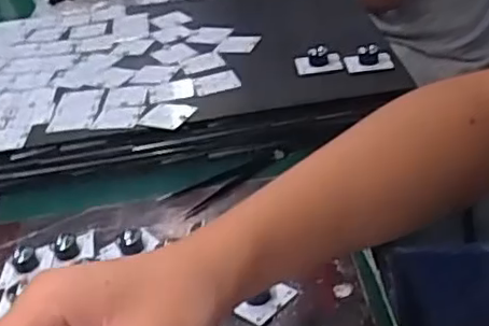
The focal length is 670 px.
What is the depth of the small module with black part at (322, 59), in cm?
67.9
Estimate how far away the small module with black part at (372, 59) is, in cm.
67.3
